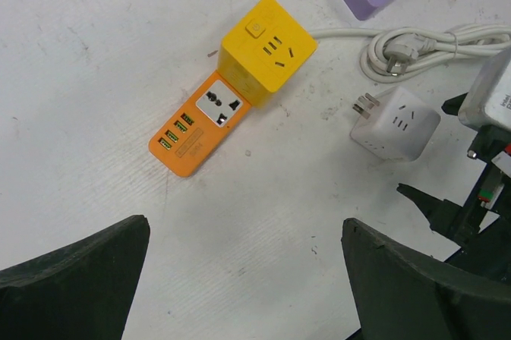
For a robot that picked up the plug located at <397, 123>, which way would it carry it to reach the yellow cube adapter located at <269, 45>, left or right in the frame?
Left.
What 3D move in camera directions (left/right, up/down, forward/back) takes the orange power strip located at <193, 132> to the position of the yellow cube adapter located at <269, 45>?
7.0 centimetres right; 6.1 centimetres up; 5.2 centimetres back.
